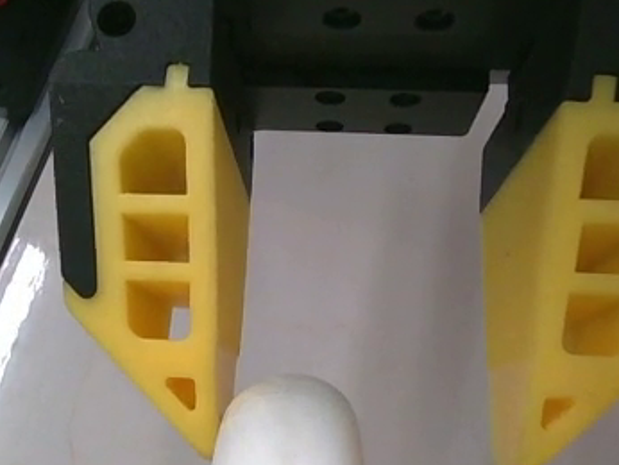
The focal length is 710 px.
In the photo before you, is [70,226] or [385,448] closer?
[70,226]

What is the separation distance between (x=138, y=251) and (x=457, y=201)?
282 millimetres

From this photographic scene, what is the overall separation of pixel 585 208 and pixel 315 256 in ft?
0.79

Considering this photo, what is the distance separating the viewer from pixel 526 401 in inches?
4.34

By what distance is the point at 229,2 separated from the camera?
122 millimetres

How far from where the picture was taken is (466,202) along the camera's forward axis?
376 millimetres

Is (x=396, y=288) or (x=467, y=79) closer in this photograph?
(x=467, y=79)

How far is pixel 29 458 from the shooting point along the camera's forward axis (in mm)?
281

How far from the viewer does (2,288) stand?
0.31 m

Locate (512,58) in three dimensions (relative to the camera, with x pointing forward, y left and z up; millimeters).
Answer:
(139, -38, 33)

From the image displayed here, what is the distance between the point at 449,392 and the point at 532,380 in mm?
226

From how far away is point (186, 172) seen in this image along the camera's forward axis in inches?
4.33

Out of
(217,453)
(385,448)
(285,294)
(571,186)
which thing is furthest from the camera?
(285,294)

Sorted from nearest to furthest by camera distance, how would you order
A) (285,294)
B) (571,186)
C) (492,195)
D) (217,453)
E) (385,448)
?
(217,453) → (571,186) → (492,195) → (385,448) → (285,294)

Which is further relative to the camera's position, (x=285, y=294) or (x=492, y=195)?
(x=285, y=294)

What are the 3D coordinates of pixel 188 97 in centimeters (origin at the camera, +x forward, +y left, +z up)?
(11.0, 1.9, 2.1)

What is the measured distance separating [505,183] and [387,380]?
8.27 inches

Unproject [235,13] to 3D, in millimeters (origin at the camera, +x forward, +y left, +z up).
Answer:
(126, 13, 38)

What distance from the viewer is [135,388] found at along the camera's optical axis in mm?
302

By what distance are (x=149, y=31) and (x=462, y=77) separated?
0.07 meters

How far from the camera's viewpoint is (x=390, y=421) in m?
0.32

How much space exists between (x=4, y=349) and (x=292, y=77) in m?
0.22

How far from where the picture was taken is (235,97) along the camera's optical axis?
131mm
